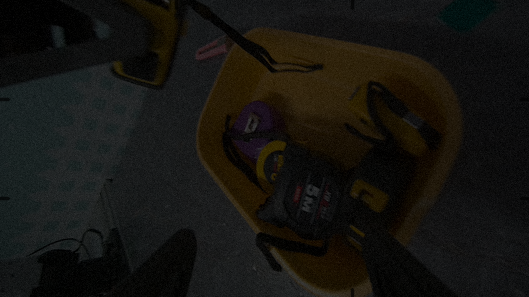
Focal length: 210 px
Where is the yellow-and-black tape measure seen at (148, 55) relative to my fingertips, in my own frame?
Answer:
left: 7.8 centimetres, then up: 6.9 centimetres, then forward: 6.3 centimetres
